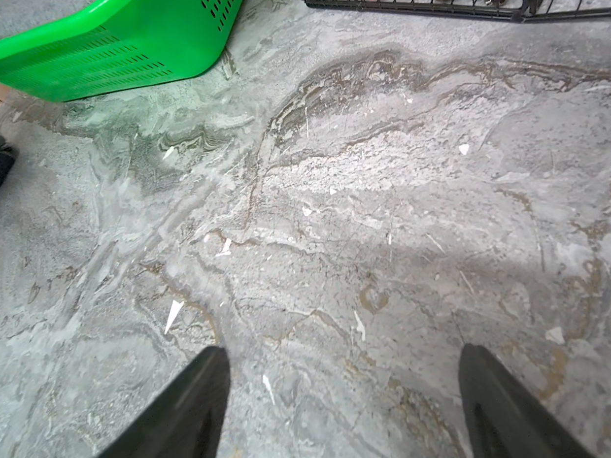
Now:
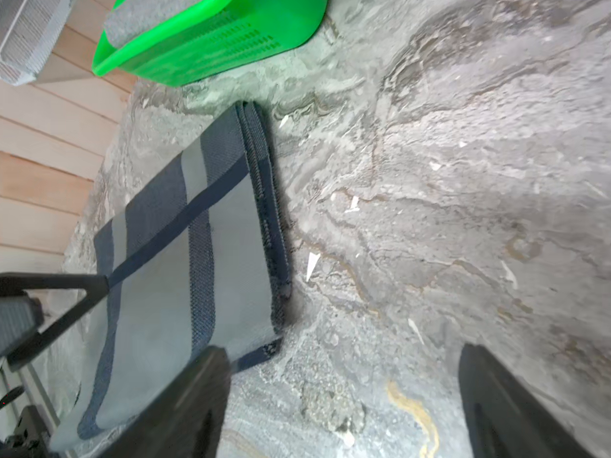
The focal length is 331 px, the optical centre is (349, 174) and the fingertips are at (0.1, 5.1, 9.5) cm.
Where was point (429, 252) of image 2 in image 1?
[291, 302]
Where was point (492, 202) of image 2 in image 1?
[352, 251]
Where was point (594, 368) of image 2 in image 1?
[422, 421]
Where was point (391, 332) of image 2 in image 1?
[244, 391]
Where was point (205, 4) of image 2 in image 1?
[76, 18]
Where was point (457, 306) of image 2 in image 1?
[310, 360]
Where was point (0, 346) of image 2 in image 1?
out of view
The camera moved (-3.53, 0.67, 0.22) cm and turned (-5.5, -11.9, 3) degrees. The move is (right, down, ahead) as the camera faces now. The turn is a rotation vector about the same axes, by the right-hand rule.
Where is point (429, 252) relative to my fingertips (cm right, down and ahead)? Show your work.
Match in image 1: (291, 302)
Lens distortion: small
Without the rotation = (291, 302) rotated by (5.5, 11.9, -3) degrees = (367, 266)
Shift in x = 367 - 429 = -62 px
Pixels from centre = 367 - 349 = 18 px
Depth = (focal length × move right - pixels from centre × move ahead) / shift = (331 × (-3.53) - 18 × 0.22) / (-62) = (-1168.43 - 3.96) / (-62) = -1172.39 / (-62) = 18.9 cm
Right of the camera ≈ 4.6 cm
Down from the camera ≈ 4.2 cm
Offset = (right, down, depth) - fingertips = (4.6, 4.2, 18.9) - (0.1, 5.1, 9.5) = (4.5, -0.9, 9.4) cm
Between the fingers? no
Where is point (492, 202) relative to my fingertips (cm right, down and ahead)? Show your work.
Match in image 1: (352, 251)
Lens distortion: small
Without the rotation = (352, 251) rotated by (5.5, 11.9, -3) degrees = (425, 217)
Shift in x = 425 - 492 = -67 px
Pixels from centre = 425 - 349 = 76 px
Depth = (focal length × move right - pixels from centre × move ahead) / shift = (331 × (-3.53) - 76 × 0.22) / (-67) = (-1168.43 - 16.72) / (-67) = -1185.15 / (-67) = 17.7 cm
Right of the camera = (x - centre x) × depth / focal length = (492 - 349) × 17.7 / 331 = 7.6 cm
Down from the camera = (y - centre y) × depth / focal length = (202 - 174) × 17.7 / 331 = 1.5 cm
Offset = (right, down, depth) - fingertips = (7.6, 1.5, 17.7) - (0.1, 5.1, 9.5) = (7.5, -3.6, 8.2) cm
Between the fingers? no
